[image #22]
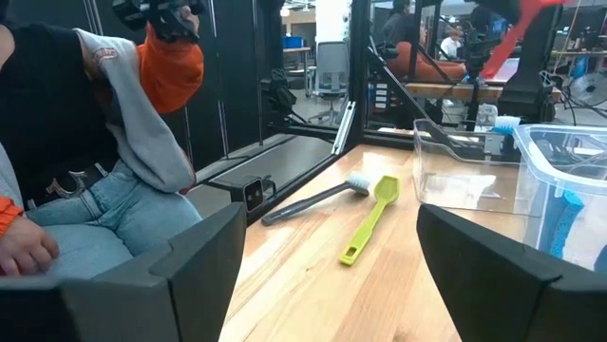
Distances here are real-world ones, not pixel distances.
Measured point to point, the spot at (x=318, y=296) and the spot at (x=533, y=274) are 0.289 m apart.
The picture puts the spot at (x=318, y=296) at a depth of 0.324 m.
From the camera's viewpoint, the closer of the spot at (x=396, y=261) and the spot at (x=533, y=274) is the spot at (x=533, y=274).
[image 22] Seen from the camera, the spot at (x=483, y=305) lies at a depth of 0.073 m.
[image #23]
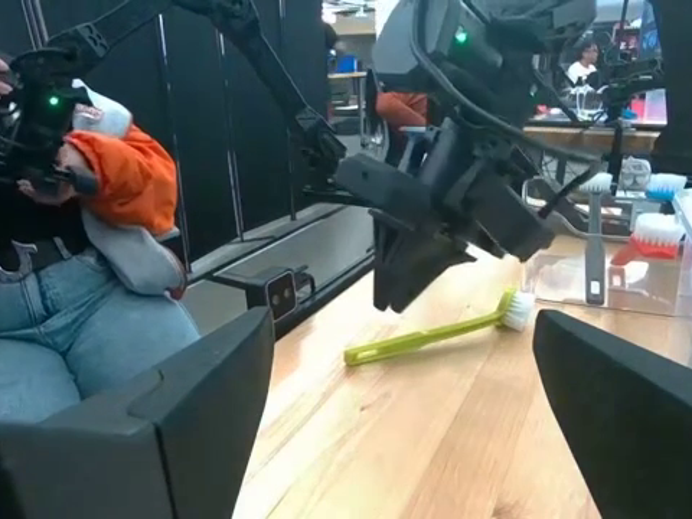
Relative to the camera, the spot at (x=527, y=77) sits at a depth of 0.306 m.
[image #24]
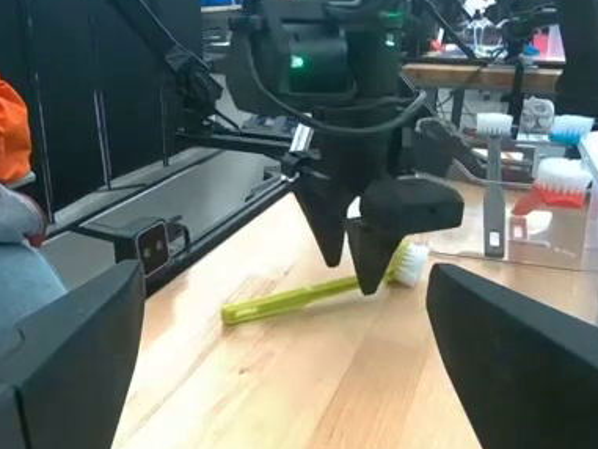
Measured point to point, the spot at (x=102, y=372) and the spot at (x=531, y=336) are 0.066 m apart.
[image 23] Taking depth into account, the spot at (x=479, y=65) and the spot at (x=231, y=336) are 0.271 m apart.
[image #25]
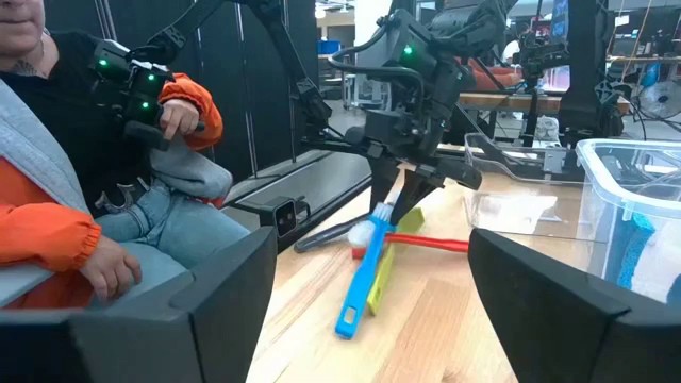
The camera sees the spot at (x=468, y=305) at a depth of 0.352 m.
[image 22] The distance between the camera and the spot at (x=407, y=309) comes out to 0.304 m.
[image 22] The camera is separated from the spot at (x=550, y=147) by 0.411 m.
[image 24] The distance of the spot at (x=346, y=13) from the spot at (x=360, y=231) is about 0.154 m.
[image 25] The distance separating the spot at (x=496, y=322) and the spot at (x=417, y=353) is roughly 0.235 m.
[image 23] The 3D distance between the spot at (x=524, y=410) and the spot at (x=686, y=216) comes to 0.200 m.
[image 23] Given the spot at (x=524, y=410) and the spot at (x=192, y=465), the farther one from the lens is the spot at (x=524, y=410).
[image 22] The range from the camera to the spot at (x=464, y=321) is 0.080 m.
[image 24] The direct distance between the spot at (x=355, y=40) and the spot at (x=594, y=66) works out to 0.425 m.
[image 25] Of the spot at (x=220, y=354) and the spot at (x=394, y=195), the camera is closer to the spot at (x=220, y=354).
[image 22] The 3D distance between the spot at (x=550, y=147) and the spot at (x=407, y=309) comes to 0.305 m.
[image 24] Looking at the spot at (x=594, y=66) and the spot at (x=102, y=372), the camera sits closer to the spot at (x=102, y=372).
